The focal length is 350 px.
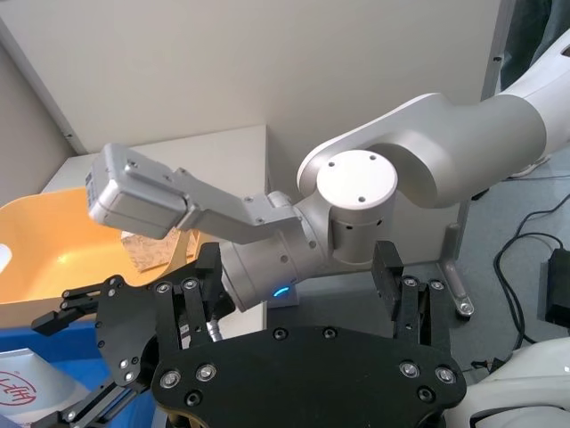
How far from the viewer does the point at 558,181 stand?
1.398 metres

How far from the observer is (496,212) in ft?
4.317

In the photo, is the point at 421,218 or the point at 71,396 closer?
the point at 71,396

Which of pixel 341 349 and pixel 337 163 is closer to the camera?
pixel 341 349

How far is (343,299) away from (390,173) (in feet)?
3.336

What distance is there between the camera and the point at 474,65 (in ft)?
2.339

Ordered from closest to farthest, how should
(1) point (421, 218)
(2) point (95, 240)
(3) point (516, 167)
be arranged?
(3) point (516, 167)
(2) point (95, 240)
(1) point (421, 218)

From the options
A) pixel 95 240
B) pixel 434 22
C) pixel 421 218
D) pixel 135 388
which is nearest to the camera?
pixel 135 388

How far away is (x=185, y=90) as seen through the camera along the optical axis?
71.6 centimetres

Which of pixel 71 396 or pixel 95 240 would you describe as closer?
pixel 71 396

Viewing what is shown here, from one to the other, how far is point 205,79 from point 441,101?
539 millimetres

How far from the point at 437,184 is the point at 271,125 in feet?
1.850

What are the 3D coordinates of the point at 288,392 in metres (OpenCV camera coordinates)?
(0.001, 0.052, 0.103)

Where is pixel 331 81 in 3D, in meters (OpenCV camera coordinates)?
(0.098, -0.275, 0.721)

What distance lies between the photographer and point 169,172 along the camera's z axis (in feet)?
0.601

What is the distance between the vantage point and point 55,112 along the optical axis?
2.403ft

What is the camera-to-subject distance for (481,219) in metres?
1.298

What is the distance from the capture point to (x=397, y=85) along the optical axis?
732mm

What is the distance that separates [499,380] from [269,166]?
24.42 inches

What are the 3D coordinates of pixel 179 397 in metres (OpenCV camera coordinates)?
(-0.030, 0.053, 0.101)

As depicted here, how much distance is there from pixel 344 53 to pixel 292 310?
0.826 meters

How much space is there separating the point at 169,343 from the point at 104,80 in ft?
2.368

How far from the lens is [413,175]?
0.926ft
